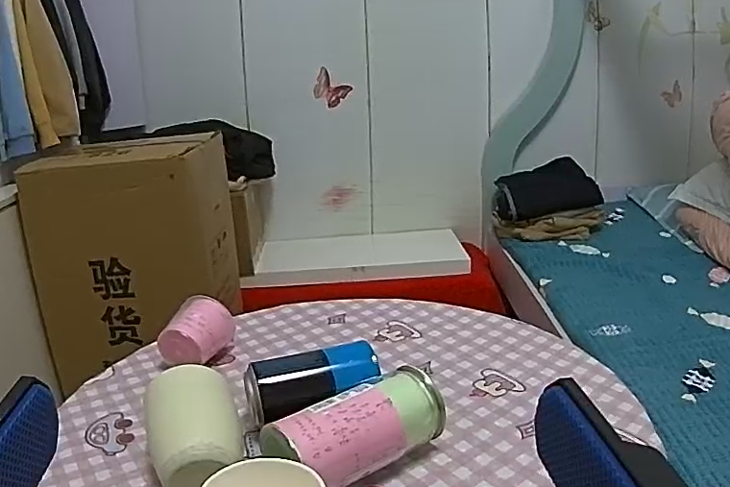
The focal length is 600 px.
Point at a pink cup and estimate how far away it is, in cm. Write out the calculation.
Position in the image: (198, 329)
Opposite edges: (166, 364), (224, 306)
Apparent size = sqrt((224 - 166)^2 + (364 - 306)^2) = 82 px
Real size: about 8.9 cm
Depth = focal length * real size / apparent size = 600 * 8.9 / 82 = 65.1 cm
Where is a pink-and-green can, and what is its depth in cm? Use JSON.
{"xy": [358, 426], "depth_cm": 40.8}
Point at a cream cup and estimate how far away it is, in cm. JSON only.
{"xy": [190, 438], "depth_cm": 39.9}
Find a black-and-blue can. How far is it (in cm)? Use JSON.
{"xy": [315, 371], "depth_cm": 48.8}
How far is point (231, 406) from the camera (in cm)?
44.9
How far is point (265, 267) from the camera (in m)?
1.776
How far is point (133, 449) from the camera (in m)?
0.488
